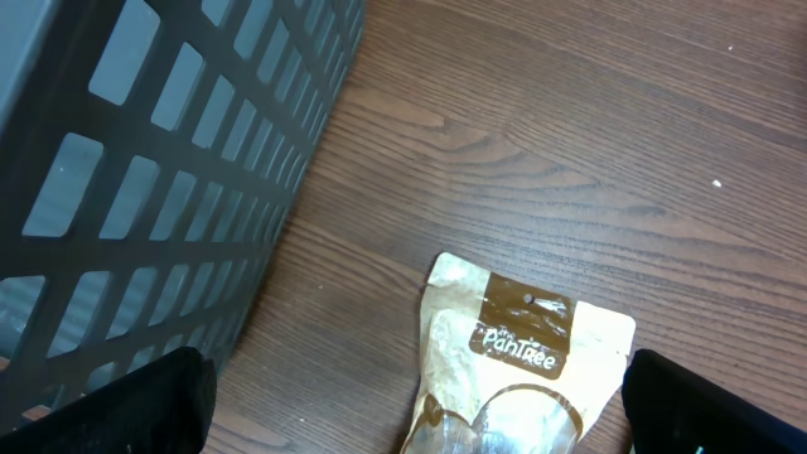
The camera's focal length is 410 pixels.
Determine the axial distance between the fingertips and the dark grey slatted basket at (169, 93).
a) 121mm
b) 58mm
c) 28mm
b) 58mm
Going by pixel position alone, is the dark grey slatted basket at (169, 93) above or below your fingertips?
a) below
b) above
b) above
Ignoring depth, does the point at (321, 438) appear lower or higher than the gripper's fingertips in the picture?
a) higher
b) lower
b) lower
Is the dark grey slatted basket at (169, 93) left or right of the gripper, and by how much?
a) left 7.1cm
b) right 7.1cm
a) left 7.1cm
